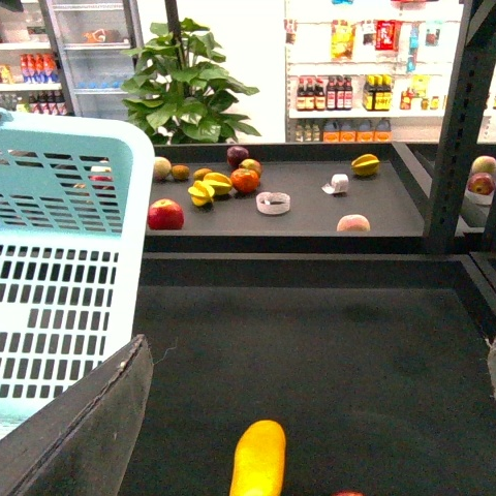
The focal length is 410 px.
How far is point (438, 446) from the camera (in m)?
0.539
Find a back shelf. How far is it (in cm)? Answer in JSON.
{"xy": [298, 222], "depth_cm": 109.5}
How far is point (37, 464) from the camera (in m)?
0.061
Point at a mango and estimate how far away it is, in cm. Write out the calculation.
Position in the image: (258, 460)
Edges: (234, 456), (285, 460)
Span in the image = sqrt((285 - 234)**2 + (460 - 456)**2) = 51 px
Actual span ~ 6.3 cm
Depth = focal length * actual span / span in the image = 410 * 6.3 / 51 = 50.6 cm
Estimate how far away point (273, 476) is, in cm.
46.9
